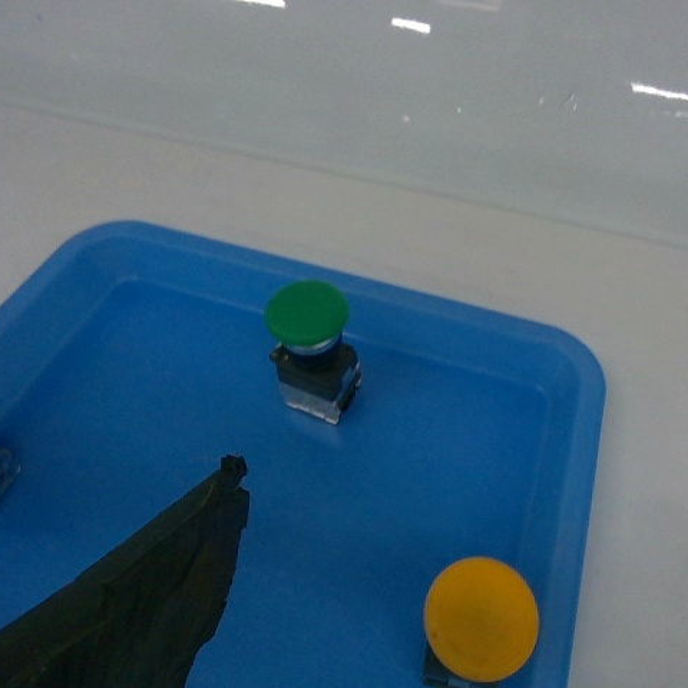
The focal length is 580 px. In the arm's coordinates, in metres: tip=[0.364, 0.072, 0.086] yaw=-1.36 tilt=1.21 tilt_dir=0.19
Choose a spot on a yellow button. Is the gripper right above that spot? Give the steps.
Yellow button: at (479, 621)
Going straight down, the gripper lands at: (440, 642)
Offset right in the picture ≈ 0.014 m
Offset up in the picture ≈ 0.007 m
Picture right, in the arm's axes = (cos(yaw), sin(yaw)) = (cos(-1.36), sin(-1.36)) = (0.209, -0.978)
Picture up, in the arm's axes = (-sin(yaw), cos(yaw)) = (0.978, 0.209)
Move = offset right · picture right + offset up · picture up = 0.014 · (0.209, -0.978) + 0.007 · (0.978, 0.209) = (0.010, -0.012) m
New position = tip + move = (0.364, 0.072) + (0.010, -0.012) = (0.374, 0.060) m
Distance to move = √(0.010² + (-0.012)²) = 0.016 m
Lined up (within 0.02 m)? 0.016 < 0.02, so yes
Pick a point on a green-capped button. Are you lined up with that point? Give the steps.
Green-capped button: at (307, 317)
Going straight down, the gripper lands at: (440, 642)
Offset right in the picture ≈ -0.063 m
Offset up in the picture ≈ 0.138 m
Picture right, in the arm's axes = (cos(yaw), sin(yaw)) = (cos(-1.36), sin(-1.36)) = (0.209, -0.978)
Picture up, in the arm's axes = (-sin(yaw), cos(yaw)) = (0.978, 0.209)
Move = offset right · picture right + offset up · picture up = -0.063 · (0.209, -0.978) + 0.138 · (0.978, 0.209) = (0.122, 0.090) m
New position = tip + move = (0.364, 0.072) + (0.122, 0.090) = (0.486, 0.162) m
Distance to move = √(0.122² + 0.090²) = 0.152 m
Lined up (within 0.02 m)? 0.152 ≥ 0.02, so no
